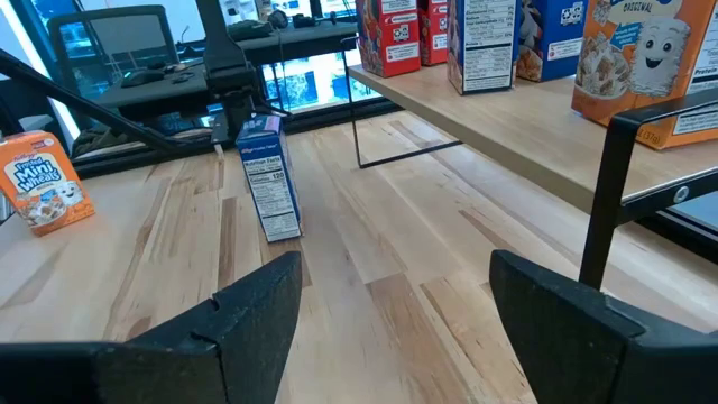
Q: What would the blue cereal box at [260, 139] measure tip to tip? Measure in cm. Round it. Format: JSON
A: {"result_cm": 13}
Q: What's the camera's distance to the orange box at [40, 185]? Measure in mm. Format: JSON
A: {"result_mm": 468}
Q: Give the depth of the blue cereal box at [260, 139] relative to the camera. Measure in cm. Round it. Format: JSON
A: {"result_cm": 35}
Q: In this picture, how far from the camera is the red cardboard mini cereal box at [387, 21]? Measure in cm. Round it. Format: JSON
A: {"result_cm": 36}
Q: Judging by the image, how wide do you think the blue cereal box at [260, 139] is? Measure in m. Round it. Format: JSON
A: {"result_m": 0.04}
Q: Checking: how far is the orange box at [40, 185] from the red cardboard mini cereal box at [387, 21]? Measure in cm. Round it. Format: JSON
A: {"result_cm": 48}
